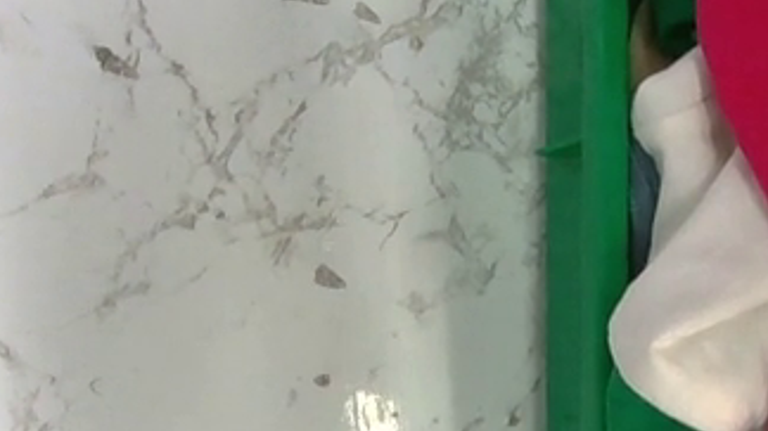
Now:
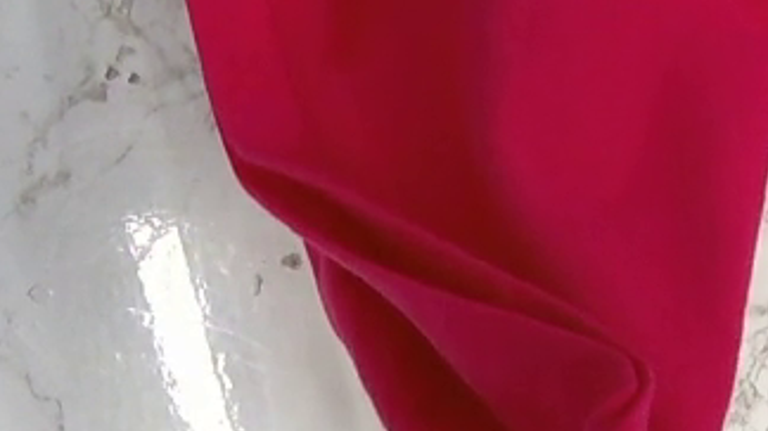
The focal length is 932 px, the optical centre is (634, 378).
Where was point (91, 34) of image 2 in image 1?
[192, 174]
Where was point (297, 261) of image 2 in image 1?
[327, 381]
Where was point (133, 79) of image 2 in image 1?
[219, 214]
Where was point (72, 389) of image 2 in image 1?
out of view
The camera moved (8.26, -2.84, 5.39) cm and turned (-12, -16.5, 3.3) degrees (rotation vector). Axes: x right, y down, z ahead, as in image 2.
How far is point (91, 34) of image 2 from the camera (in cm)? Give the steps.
Same point in image 1: (192, 174)
Lens distortion: too large to triangulate
Depth ≈ 23.6 cm
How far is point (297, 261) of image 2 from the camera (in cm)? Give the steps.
Same point in image 1: (327, 381)
Lens distortion: small
Without the rotation = (327, 381) rotated by (12, 16.5, -3.3) degrees = (599, 196)
Shift in x = 599 − 297 = 302 px
Pixels from centre = 599 − 634 = -35 px
Depth = (focal length × move right − pixels from centre × move ahead) / shift = (932 × 8.26 − (-35) × 5.39) / 302 = (7698.32 − (-188.65)) / 302 = 7886.97 / 302 = 26.1 cm
